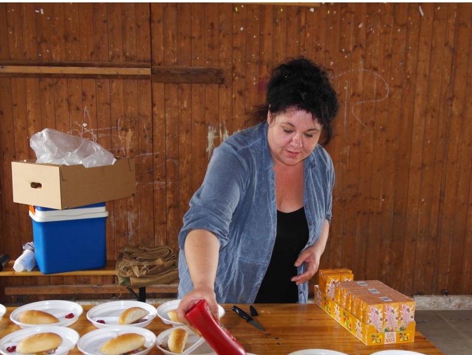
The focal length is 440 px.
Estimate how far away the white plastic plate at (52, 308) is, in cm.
188.3
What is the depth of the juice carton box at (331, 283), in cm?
195.6
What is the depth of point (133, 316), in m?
1.750
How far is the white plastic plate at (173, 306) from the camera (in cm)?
186.3
